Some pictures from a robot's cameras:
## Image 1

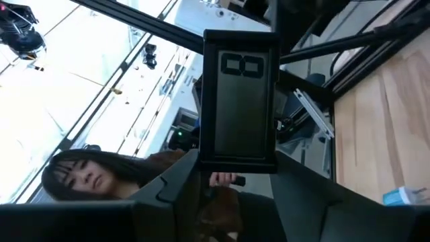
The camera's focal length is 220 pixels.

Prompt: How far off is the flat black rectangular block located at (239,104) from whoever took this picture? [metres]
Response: 0.096 m

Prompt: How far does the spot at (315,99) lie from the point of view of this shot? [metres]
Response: 0.587 m

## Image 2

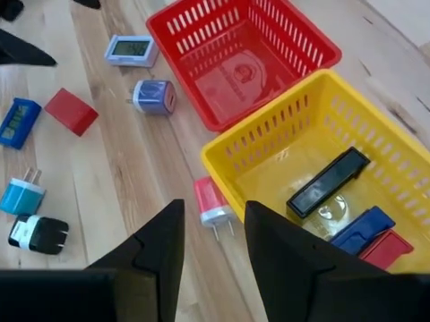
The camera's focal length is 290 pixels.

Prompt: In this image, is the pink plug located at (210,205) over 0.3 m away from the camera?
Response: Nope

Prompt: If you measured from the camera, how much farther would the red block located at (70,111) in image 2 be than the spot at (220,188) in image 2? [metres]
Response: 0.117 m

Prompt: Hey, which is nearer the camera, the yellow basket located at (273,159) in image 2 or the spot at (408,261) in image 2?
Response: The spot at (408,261) in image 2

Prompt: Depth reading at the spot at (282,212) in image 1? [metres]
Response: 0.088 m

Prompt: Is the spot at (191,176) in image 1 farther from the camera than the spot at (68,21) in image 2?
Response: Nope

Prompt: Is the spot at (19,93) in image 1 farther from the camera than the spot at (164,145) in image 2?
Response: Yep

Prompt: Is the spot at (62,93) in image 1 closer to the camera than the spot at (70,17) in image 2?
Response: Nope

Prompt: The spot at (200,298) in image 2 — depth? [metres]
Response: 0.231 m

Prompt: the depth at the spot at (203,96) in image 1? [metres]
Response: 0.094 m

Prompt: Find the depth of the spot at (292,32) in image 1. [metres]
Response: 0.167 m

